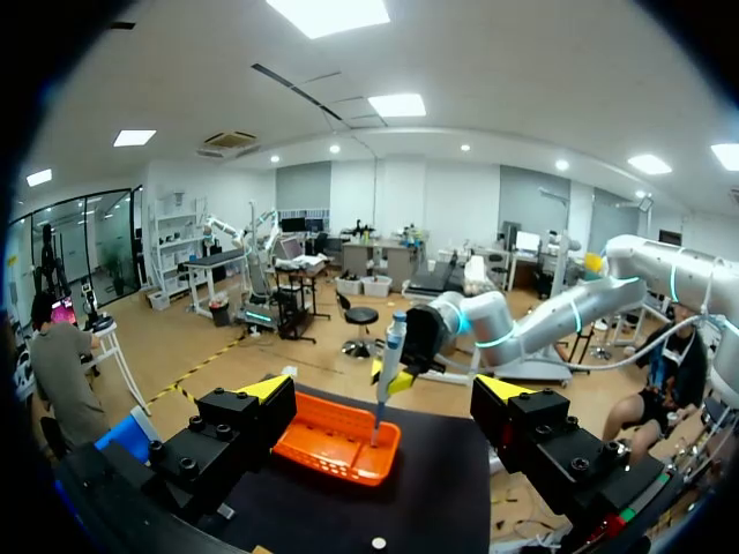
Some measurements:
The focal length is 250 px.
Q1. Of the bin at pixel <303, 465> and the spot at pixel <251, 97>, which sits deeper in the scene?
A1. the spot at pixel <251, 97>

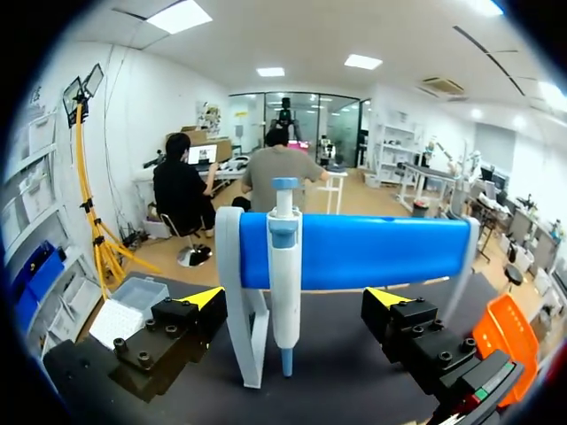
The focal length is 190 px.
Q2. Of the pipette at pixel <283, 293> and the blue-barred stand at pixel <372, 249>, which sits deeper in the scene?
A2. the blue-barred stand

